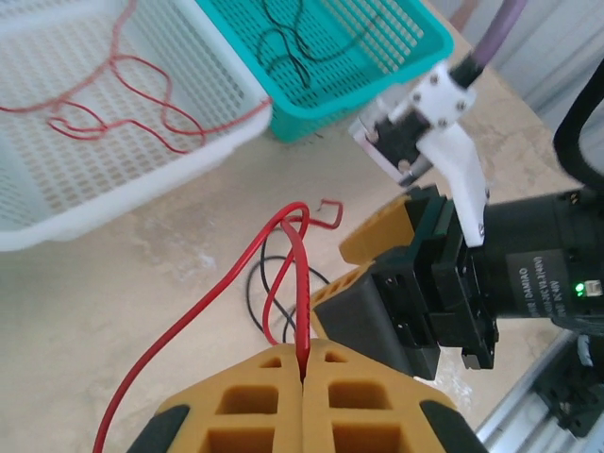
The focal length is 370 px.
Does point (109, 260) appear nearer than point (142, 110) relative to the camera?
Yes

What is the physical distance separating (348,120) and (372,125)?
358 mm

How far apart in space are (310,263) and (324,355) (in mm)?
328

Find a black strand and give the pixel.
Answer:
[283, 37]

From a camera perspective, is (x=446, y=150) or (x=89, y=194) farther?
(x=89, y=194)

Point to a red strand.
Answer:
[121, 61]

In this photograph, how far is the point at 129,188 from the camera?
0.29 meters

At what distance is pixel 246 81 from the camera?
352 mm

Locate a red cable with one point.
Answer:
(298,274)

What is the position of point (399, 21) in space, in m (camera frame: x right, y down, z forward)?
(0.134, -0.269, 0.483)

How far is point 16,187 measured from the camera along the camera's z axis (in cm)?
34.9

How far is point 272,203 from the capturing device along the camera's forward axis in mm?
427

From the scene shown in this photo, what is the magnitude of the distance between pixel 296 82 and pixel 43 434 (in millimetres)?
466

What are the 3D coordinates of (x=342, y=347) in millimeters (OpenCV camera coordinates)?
(10, 29, 86)

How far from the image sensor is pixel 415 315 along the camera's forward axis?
161mm

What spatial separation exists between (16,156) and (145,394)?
27.3 cm

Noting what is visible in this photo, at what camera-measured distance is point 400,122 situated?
15.3cm

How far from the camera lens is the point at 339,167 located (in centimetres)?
46.8

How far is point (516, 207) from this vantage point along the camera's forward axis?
6.71 inches

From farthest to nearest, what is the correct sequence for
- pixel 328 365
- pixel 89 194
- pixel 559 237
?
pixel 89 194, pixel 559 237, pixel 328 365
